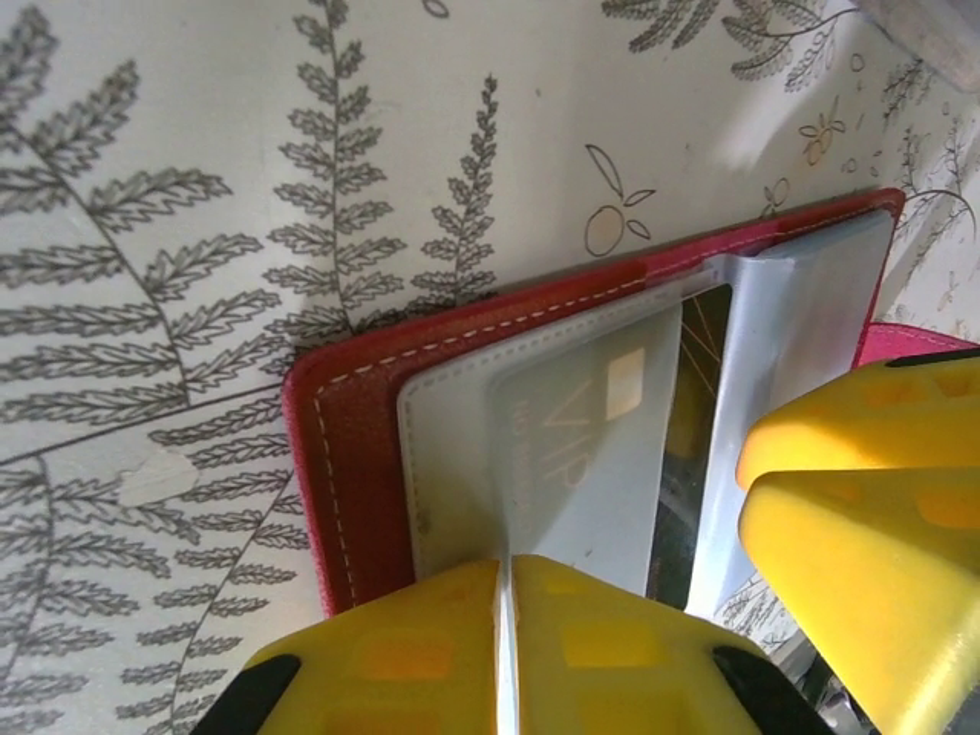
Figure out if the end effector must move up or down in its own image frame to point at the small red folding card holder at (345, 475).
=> Up
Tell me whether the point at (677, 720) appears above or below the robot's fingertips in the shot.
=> Below
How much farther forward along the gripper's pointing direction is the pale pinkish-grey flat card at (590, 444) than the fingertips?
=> 0.014 metres
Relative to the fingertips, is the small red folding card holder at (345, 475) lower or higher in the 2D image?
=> Higher
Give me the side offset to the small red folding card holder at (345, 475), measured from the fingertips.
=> Left: 0.020 metres
